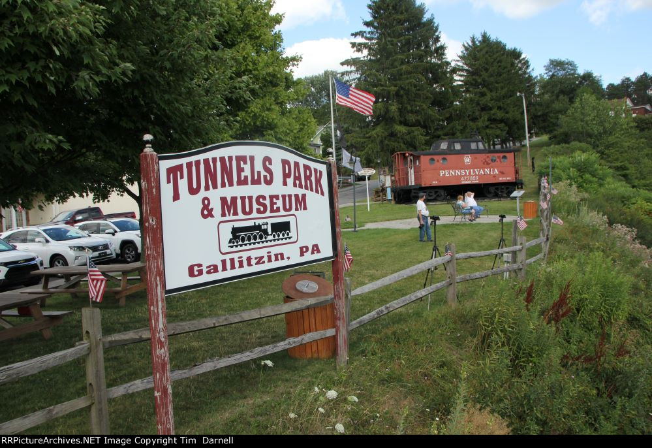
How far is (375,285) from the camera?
606 cm

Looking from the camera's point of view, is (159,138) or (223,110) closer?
(159,138)

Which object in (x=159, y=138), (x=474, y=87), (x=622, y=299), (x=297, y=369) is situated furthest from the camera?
(x=474, y=87)

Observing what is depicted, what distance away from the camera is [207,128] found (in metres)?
7.61

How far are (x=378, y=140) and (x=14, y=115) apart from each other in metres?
38.8

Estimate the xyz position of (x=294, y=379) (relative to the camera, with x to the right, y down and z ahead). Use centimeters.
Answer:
(-34, 167, 536)

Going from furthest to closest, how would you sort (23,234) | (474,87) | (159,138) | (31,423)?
(474,87) > (23,234) > (159,138) > (31,423)

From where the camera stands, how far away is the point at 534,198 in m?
29.3

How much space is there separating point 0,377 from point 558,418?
505 cm

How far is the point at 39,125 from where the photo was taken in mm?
5426

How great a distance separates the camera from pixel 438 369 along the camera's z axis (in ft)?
18.7

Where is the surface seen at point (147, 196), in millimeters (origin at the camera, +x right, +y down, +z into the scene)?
(-1284, -194, 3588)

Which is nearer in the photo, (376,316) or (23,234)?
(376,316)

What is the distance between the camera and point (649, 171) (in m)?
39.1

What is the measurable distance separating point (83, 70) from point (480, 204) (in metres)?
23.1

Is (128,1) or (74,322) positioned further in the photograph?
(74,322)

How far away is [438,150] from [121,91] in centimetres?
2555

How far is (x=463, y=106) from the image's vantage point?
49.3 m

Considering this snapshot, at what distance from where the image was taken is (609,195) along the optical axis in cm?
2347

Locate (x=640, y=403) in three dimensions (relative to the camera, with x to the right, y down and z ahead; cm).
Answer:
(366, 208, 581)

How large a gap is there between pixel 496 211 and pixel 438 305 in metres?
15.5

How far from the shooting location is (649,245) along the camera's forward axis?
1822cm

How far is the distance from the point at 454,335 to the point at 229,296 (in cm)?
485
